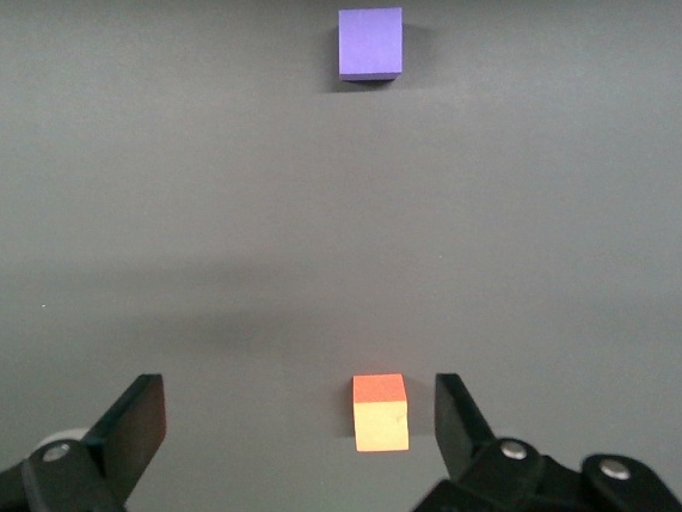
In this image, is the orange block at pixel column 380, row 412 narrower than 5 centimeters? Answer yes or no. no
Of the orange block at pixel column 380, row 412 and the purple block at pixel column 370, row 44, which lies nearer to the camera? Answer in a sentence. From the camera's viewpoint, the closer of the orange block at pixel column 380, row 412 and the purple block at pixel column 370, row 44 is the purple block.
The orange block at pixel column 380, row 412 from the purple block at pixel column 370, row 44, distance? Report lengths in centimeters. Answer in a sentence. The estimated distance from the purple block at pixel column 370, row 44 to the orange block at pixel column 380, row 412 is 40.1 centimeters.
